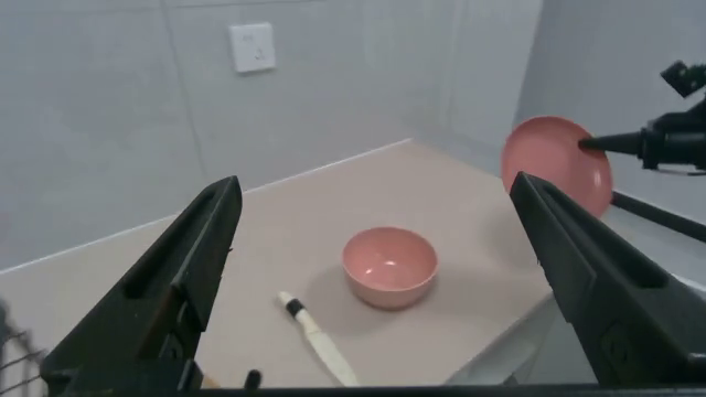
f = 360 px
Could you work out the distance between the plate near (552, 160) and the pink bowl near (388, 265) (centimeters)? Answer in a sentence.
The segment joining the plate near (552, 160) and the pink bowl near (388, 265) has a length of 30.9 cm.
Could you work out the distance between pixel (400, 139) and the white knife near (314, 338) (centimeters)? Answer in a sentence.
The segment joining pixel (400, 139) and the white knife near (314, 338) has a length of 78.3 cm.
Could you work out the distance between pixel (429, 52) and pixel (228, 283) (centimeters)? Answer in a sentence.
The segment joining pixel (429, 52) and pixel (228, 283) has a length of 84.9 cm.
Could you work out the distance between pixel (685, 328) and pixel (44, 312) (centimeters)? Answer in a sentence.
The segment joining pixel (685, 328) and pixel (44, 312) has a length of 72.8 cm.
